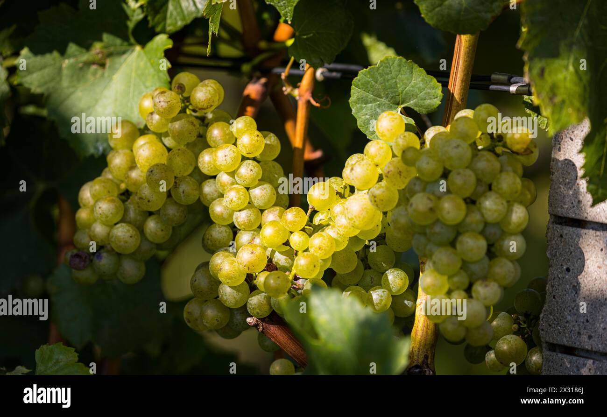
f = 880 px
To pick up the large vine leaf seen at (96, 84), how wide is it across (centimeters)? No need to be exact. 7 centimetres.
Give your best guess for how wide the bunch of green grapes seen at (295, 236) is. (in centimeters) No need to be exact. 11 centimetres.
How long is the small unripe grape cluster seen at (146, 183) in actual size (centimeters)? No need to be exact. 12 centimetres.
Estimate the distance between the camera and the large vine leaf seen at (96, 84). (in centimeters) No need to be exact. 51 centimetres.
